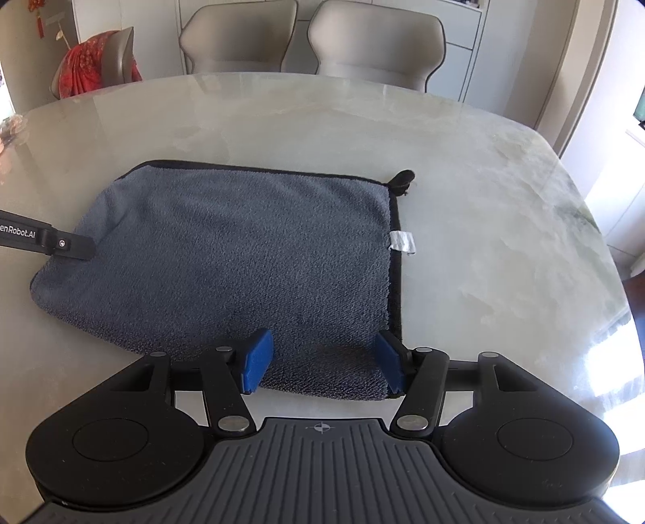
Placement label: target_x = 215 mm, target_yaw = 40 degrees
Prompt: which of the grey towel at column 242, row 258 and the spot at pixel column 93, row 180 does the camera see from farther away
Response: spot at pixel column 93, row 180

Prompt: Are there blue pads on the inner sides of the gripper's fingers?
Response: Yes, the gripper's fingers have blue pads on their inner sides.

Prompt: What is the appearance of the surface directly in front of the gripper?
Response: Glossy, pale, marble-patterned tabletop

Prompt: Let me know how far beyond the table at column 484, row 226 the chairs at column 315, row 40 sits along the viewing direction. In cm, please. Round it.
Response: 55

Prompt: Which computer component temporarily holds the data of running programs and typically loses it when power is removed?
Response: Random-access memory (RAM)

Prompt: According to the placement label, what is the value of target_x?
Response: 215 mm

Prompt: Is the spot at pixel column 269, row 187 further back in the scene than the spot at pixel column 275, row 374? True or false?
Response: true

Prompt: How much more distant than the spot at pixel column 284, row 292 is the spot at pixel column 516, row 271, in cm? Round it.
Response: 4

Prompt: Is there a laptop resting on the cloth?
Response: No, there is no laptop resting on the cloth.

